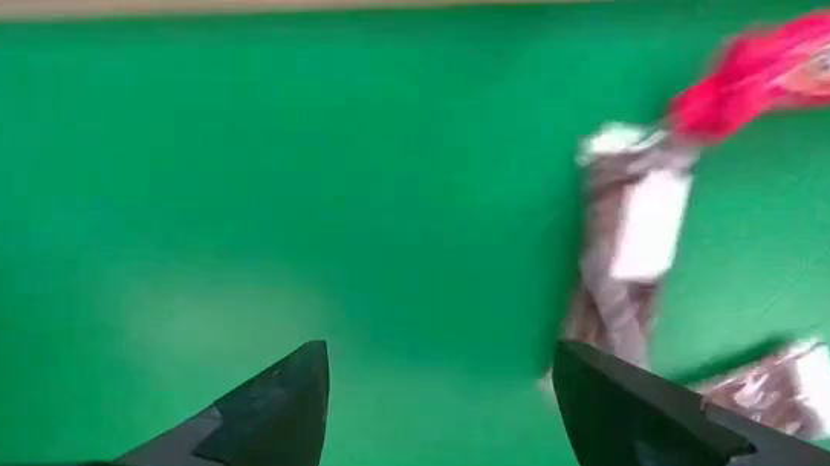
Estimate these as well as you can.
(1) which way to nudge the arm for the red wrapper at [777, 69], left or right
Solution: right
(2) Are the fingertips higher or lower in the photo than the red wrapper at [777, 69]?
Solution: lower
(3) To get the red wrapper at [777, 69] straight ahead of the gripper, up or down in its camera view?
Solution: up
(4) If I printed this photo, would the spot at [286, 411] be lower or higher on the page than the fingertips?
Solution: lower
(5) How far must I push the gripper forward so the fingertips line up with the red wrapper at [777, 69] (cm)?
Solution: roughly 6.2 cm
